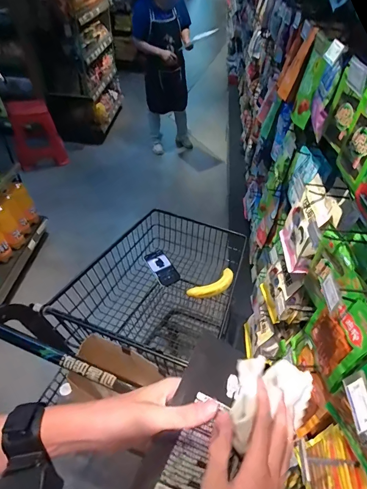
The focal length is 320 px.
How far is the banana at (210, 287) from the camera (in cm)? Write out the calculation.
Edges: (188, 296), (233, 272)
Physical span ≈ 17.4 cm
Apparent span = √((233 - 188)² + (296 - 272)²) = 51 px
Distance = focal length × physical span / apparent span = 320 × 17.4 / 51 = 109.2 cm
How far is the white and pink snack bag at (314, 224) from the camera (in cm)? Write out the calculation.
Edges: (333, 197), (287, 271)
Physical span ≈ 26.0 cm
Apparent span = √((333 - 287)² + (271 - 197)²) = 87 px
Distance = focal length × physical span / apparent span = 320 × 26.0 / 87 = 95.6 cm
